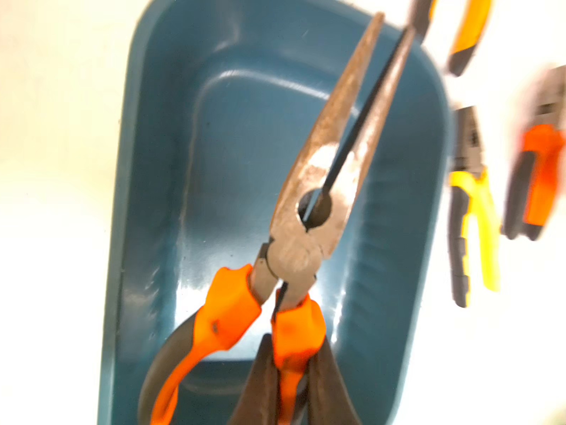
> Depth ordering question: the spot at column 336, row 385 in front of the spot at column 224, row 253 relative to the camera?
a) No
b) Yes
b)
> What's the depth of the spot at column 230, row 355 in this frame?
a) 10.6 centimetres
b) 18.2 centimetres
b)
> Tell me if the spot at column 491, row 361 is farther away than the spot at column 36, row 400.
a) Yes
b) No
a)
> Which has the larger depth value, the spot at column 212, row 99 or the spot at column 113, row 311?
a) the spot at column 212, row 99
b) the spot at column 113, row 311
a)
